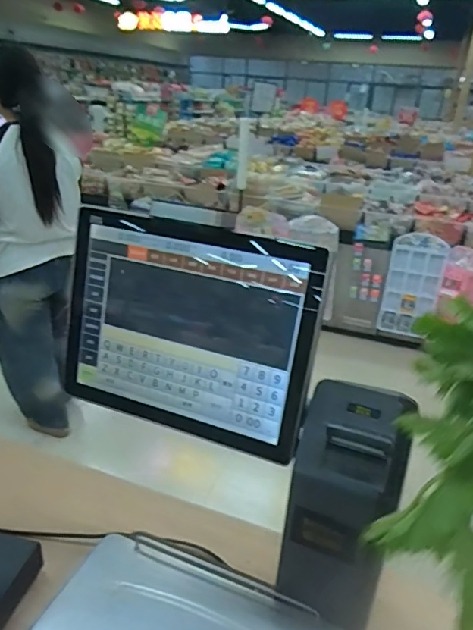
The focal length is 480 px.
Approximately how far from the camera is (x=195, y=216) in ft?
1.89

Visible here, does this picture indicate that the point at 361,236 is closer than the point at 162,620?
No

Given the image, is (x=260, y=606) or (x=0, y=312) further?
(x=0, y=312)

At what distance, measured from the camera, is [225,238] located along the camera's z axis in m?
0.59

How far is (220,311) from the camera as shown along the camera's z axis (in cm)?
61.6

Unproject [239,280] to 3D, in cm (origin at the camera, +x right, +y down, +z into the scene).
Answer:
(0.3, -4.2, 59.2)

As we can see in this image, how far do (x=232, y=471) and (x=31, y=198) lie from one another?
51.10 inches

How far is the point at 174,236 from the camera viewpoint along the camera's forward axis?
0.61 m

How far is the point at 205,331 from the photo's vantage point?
62.9 centimetres

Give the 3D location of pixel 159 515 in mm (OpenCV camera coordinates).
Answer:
(-140, 364, 880)

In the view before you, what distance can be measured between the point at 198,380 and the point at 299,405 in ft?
0.45

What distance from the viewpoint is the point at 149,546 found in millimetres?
694

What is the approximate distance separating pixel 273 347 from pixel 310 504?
0.623 ft

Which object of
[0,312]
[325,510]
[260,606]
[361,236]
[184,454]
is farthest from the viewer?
[361,236]

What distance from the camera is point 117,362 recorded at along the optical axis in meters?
0.67

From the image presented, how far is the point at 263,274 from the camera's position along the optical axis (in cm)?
58.2

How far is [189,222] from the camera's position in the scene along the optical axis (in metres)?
0.58

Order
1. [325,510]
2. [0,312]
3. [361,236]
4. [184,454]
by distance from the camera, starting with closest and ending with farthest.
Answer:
[325,510] → [0,312] → [184,454] → [361,236]

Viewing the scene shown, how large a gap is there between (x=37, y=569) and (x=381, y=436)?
567 mm

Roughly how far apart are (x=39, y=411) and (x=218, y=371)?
1.78 meters

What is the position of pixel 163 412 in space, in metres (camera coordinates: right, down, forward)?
(-0.100, 0.133, 0.662)

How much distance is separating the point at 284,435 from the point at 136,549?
0.28m

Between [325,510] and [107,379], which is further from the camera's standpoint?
[107,379]
